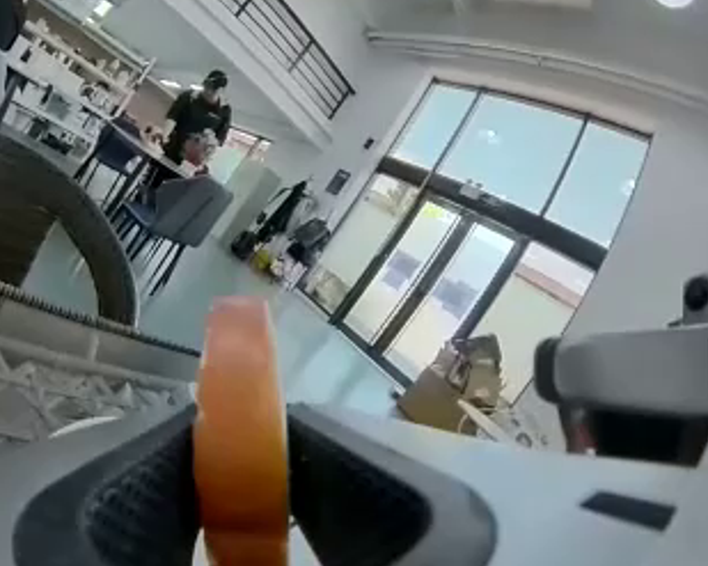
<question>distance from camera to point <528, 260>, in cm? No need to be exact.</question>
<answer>434 cm.</answer>
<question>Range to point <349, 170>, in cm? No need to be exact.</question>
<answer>545 cm.</answer>
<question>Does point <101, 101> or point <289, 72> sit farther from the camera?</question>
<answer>Point <289, 72>.</answer>
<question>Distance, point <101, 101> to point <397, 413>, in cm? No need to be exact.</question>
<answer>495 cm.</answer>
